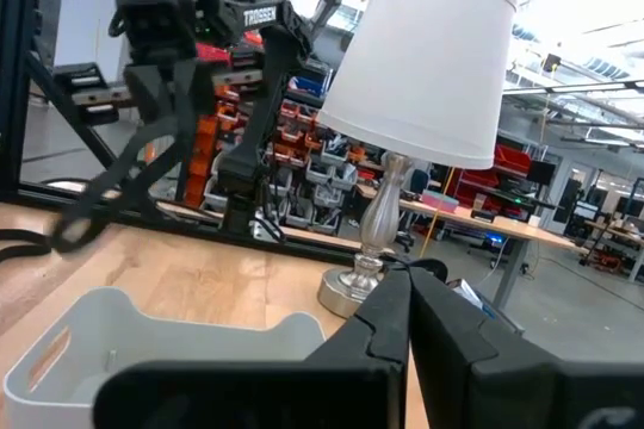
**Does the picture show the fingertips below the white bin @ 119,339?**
no

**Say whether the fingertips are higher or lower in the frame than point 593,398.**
higher

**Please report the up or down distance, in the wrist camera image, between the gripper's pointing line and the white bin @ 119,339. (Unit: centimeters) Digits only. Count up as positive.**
-14.7

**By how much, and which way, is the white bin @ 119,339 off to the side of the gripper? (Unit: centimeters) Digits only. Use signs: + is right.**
-21.3

